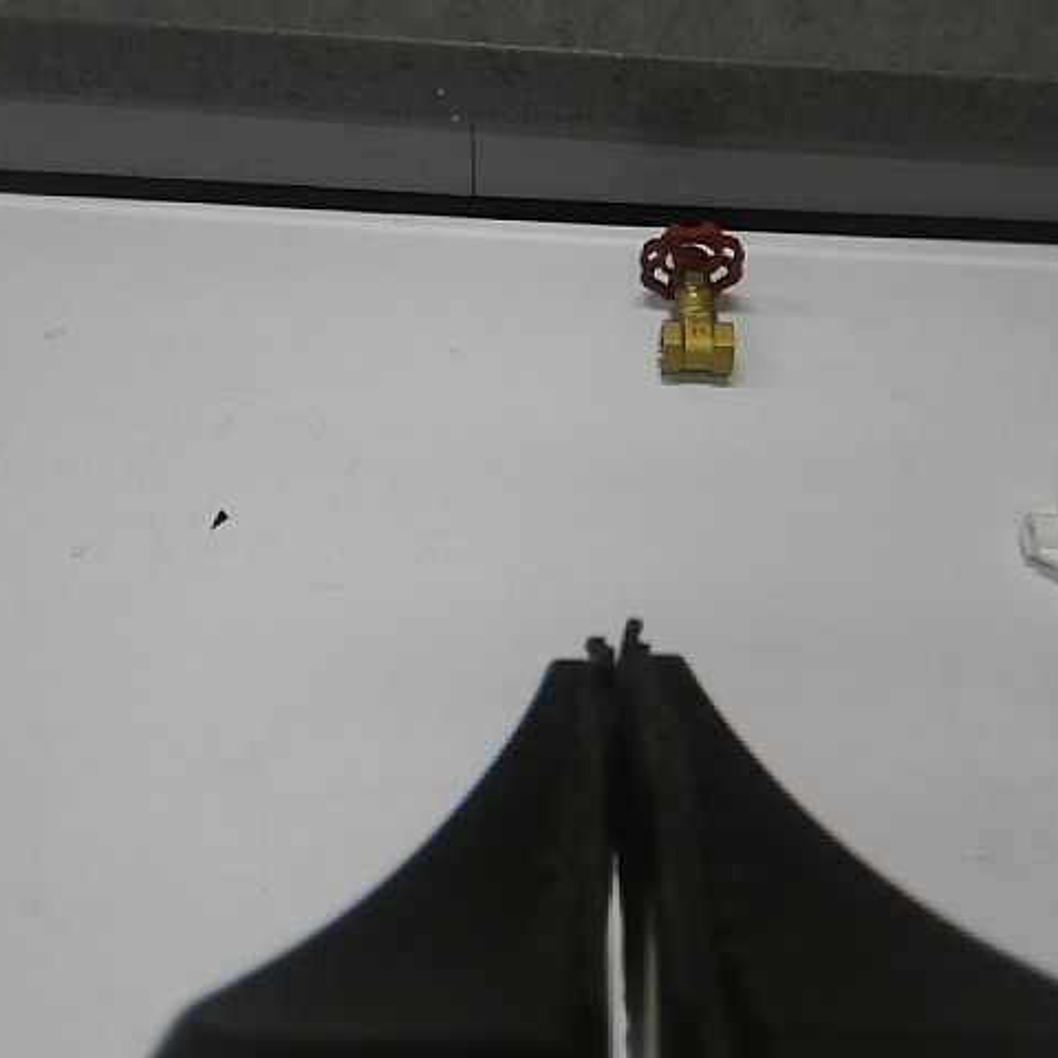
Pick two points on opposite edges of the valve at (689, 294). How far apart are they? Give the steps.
Actual span ~ 7.5 cm
Edges: (686, 379), (693, 224)
Span in pixels = sqrt((693 - 686)**2 + (379 - 224)**2) = 155 px
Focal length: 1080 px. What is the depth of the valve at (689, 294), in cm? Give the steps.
Distance from the camera = focal length * actual span / span in pixels = 1080 * 7.5 / 155 = 52.3 cm
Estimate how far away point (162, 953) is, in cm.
31.4
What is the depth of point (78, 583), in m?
0.406
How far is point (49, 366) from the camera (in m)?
0.489
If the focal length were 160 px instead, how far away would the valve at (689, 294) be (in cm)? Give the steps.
Distance from the camera = focal length * actual span / span in pixels = 160 * 7.5 / 155 = 7.7 cm
